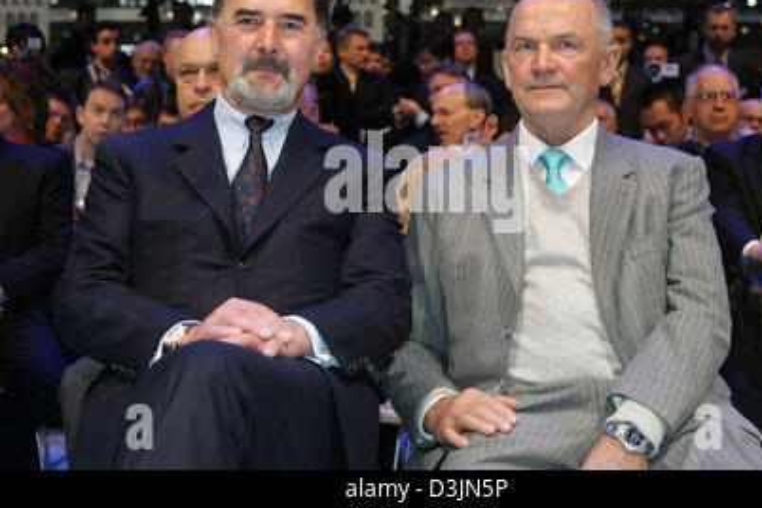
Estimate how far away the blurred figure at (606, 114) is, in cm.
546.5
